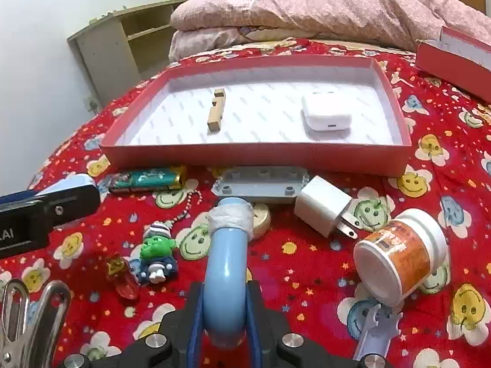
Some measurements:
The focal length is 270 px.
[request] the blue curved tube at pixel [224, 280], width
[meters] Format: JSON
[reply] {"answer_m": 0.017}
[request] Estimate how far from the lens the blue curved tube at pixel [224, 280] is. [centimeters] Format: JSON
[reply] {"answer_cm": 10.9}
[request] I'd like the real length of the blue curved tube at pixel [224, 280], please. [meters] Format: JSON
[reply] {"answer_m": 0.055}
